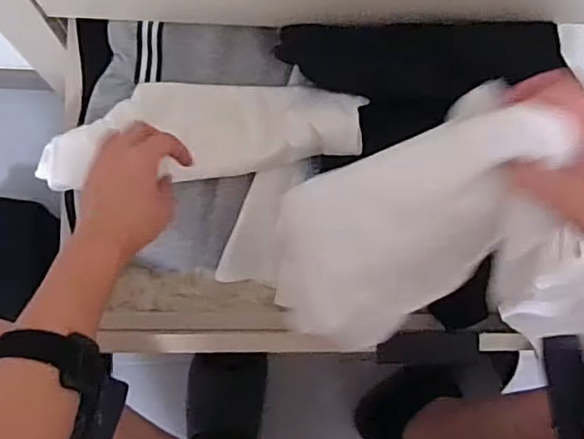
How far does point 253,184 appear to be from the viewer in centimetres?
61.7

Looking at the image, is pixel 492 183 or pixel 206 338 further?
pixel 206 338

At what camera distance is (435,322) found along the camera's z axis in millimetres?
638

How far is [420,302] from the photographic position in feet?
1.698

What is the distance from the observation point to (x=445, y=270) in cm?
48.7

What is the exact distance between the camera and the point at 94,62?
0.614m

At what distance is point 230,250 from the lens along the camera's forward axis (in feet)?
2.054

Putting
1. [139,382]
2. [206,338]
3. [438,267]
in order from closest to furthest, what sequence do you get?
[438,267]
[206,338]
[139,382]

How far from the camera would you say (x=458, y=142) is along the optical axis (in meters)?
0.390

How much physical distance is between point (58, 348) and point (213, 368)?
17.40 inches

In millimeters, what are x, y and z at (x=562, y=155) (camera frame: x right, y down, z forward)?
(163, -39, 357)

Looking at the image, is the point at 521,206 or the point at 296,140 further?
the point at 296,140

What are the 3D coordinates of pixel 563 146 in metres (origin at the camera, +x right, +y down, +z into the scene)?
(0.163, -0.044, 0.357)

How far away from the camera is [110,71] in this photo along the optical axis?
1.960 ft

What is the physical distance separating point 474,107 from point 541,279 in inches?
11.96

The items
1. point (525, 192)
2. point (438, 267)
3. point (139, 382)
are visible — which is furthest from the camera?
point (139, 382)

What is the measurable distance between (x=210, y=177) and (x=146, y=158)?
14.3cm

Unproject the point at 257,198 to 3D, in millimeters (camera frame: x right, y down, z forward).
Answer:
(-36, -22, 619)

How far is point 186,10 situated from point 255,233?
239 millimetres

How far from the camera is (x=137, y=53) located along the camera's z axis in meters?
0.597

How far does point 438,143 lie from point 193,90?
0.299 meters

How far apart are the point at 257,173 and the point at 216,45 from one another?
5.59 inches

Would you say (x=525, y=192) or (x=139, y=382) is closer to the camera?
(x=525, y=192)
